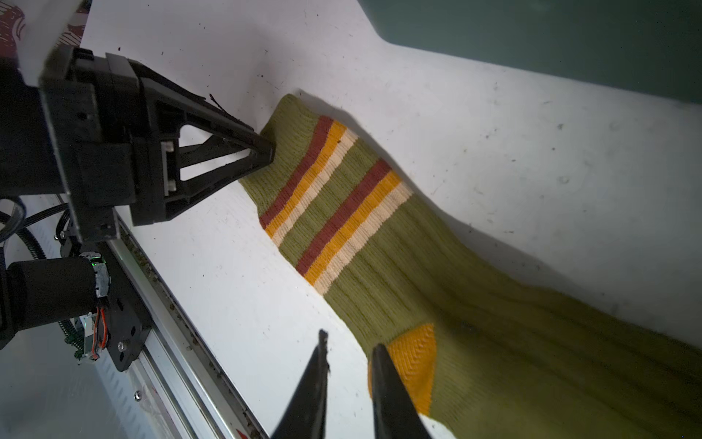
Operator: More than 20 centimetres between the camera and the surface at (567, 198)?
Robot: no
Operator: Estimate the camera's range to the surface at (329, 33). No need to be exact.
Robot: approx. 17 centimetres
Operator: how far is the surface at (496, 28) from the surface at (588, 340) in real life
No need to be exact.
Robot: approx. 13 centimetres
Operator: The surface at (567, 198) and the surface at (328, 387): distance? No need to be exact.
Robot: approx. 17 centimetres
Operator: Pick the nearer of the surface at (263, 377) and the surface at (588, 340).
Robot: the surface at (588, 340)
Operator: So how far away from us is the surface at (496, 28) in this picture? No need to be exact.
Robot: approx. 10 centimetres
